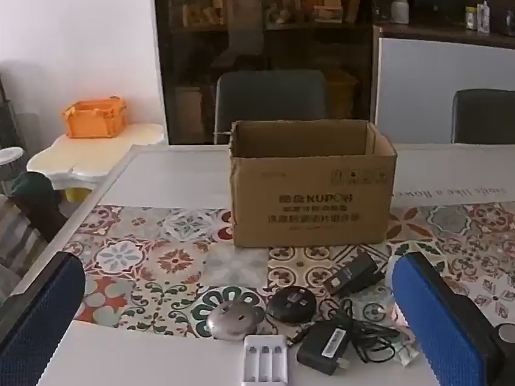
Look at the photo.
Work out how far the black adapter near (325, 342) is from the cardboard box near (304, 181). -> 21.6 centimetres
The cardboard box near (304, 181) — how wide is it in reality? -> 22.6 centimetres
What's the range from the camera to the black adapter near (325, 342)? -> 34.5 centimetres
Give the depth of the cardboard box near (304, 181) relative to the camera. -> 49.2 centimetres
